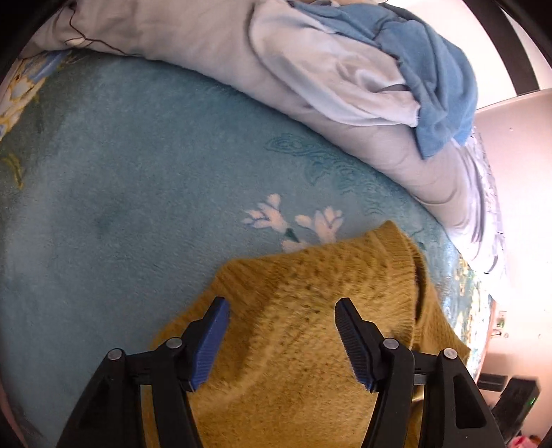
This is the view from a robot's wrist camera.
Query: Range to the spot at pixel (408, 305)? Give it in centimetres. Digits only.
Result: 13.8
Query: depth of the spot at pixel (130, 258)
Give it in centimetres. Digits only.
Result: 11.4
Query: Please compare the spot at pixel (401, 171) and the spot at pixel (316, 252) and say which is nearer to the camera.
Result: spot at pixel (316, 252)
